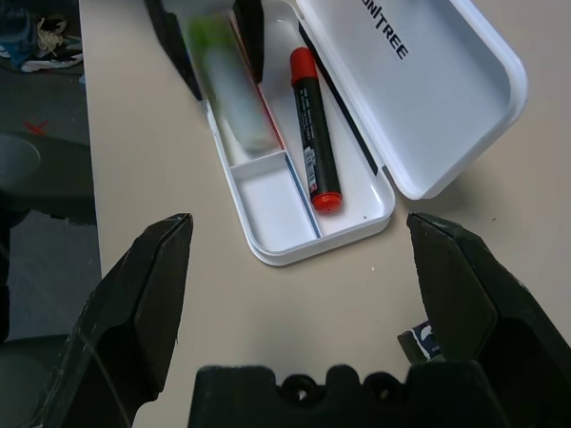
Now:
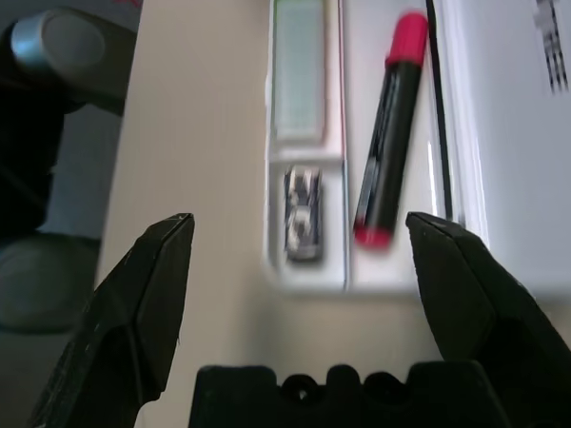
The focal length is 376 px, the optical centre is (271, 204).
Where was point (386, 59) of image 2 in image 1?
[291, 80]
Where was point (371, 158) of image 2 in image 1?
[305, 145]
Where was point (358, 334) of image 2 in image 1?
[343, 276]
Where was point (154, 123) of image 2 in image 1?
[122, 173]
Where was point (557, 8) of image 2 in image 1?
[384, 13]
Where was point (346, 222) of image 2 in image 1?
[304, 195]
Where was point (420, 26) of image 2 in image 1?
[307, 54]
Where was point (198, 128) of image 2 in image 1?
[162, 167]
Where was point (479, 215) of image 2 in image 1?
[393, 157]
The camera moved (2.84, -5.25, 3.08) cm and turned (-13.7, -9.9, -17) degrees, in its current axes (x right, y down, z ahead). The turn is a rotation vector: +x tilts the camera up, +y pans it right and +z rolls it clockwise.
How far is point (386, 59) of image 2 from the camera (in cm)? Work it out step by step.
Match in image 1: (291, 80)
Lens distortion: small
With the camera's turn undone = (291, 80) rotated by (13.7, 9.9, 17) degrees = (419, -12)
Parallax in y = -12 − 59 = -71 px
Pixels from centre = -12 − 204 = -216 px
Depth = (focal length × move down − pixels from centre × move ahead) / parallax = (376 × (-5.25) − (-216) × 3.08) / (-71) = (-1974 − (-665.28)) / (-71) = -1308.72 / (-71) = 18.4 cm
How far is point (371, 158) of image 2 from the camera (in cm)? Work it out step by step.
Match in image 1: (305, 145)
Lens distortion: small
With the camera's turn undone = (305, 145) rotated by (13.7, 9.9, 17) degrees = (408, 69)
Parallax in y = 69 − 158 = -89 px
Pixels from centre = 69 − 204 = -135 px
Depth = (focal length × move down − pixels from centre × move ahead) / parallax = (376 × (-5.25) − (-135) × 3.08) / (-89) = (-1974 − (-415.8)) / (-89) = -1558.2 / (-89) = 17.5 cm
